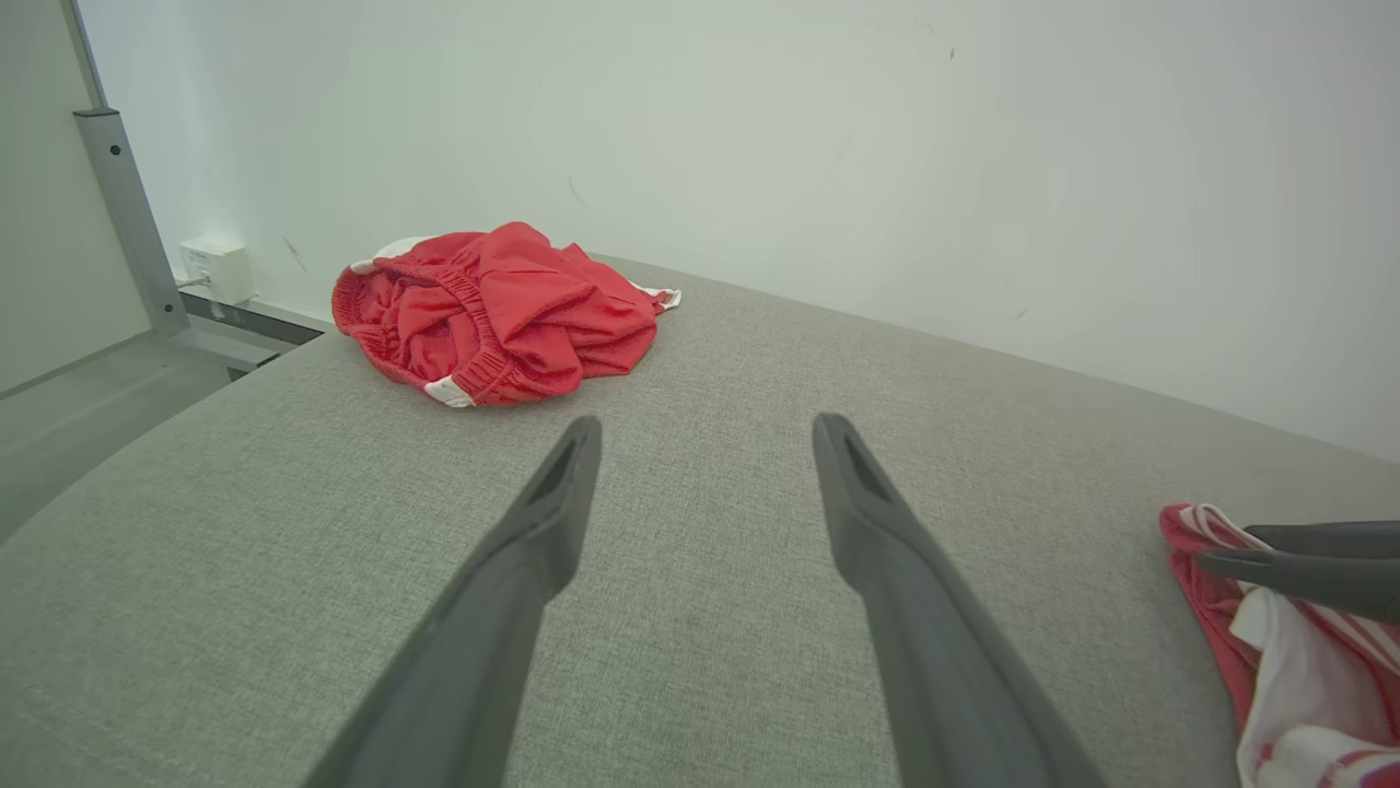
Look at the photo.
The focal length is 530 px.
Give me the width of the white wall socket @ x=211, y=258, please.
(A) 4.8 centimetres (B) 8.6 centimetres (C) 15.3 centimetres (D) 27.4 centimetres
B
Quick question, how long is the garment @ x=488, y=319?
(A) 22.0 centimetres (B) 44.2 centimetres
A
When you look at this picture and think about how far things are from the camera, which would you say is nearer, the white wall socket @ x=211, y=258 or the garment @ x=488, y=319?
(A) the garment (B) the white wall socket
A
